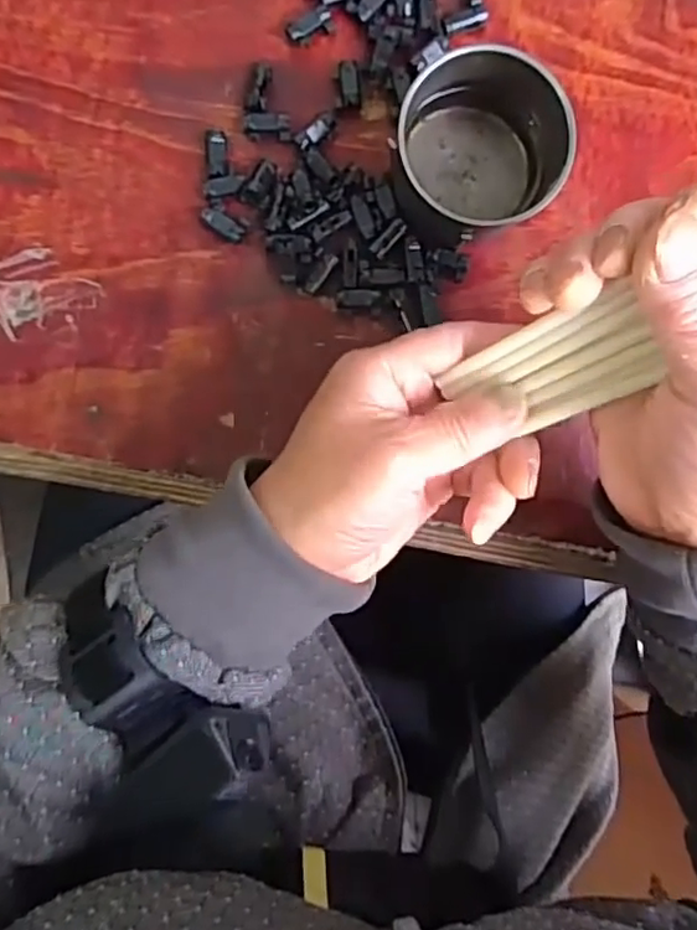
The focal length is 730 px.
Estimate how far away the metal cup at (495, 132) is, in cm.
34.8
